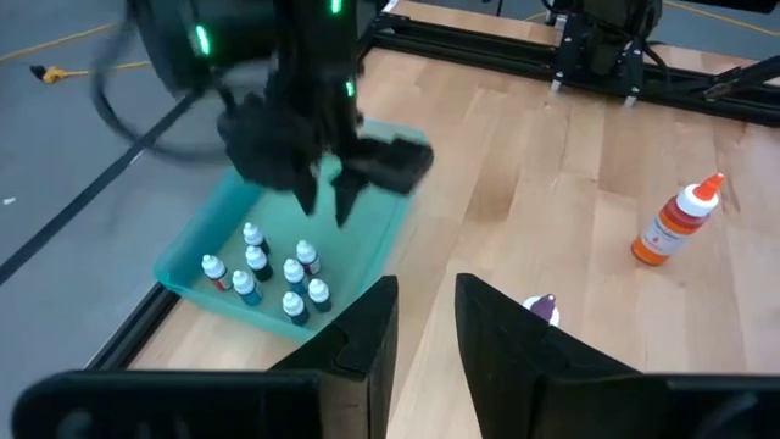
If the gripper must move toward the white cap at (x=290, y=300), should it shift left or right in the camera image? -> left
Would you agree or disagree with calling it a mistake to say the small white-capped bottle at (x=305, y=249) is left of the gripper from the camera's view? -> disagree
